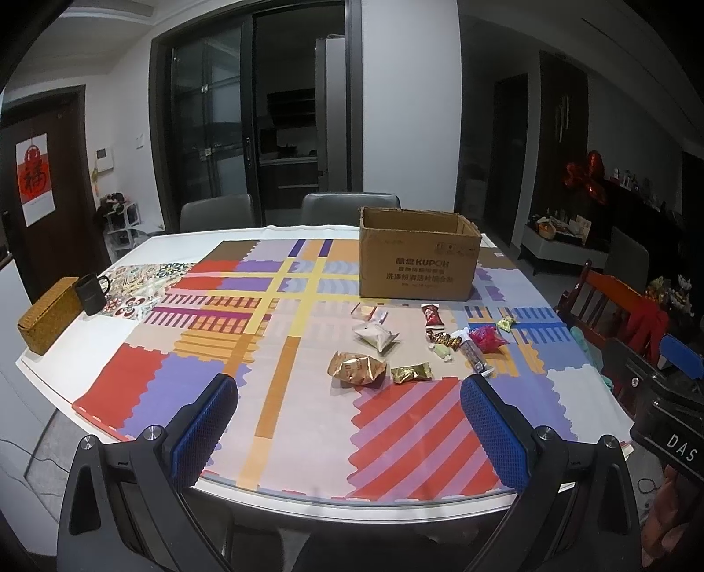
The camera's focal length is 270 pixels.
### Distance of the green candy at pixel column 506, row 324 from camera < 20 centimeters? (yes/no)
no

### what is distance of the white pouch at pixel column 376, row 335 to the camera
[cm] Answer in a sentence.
From the viewpoint of this photo, the white pouch at pixel column 376, row 335 is 41.8 centimeters away.

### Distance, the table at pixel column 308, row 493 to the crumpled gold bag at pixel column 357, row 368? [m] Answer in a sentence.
Measured point to point, the table at pixel column 308, row 493 and the crumpled gold bag at pixel column 357, row 368 are 0.175 meters apart.

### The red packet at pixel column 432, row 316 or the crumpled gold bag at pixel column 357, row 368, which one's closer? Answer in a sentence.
Between the crumpled gold bag at pixel column 357, row 368 and the red packet at pixel column 432, row 316, the one closer to the camera is the crumpled gold bag.

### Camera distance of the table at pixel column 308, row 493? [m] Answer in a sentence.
The depth of the table at pixel column 308, row 493 is 0.234 meters.

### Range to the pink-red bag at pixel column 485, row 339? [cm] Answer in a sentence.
In camera coordinates, the pink-red bag at pixel column 485, row 339 has a depth of 39.3 centimeters.

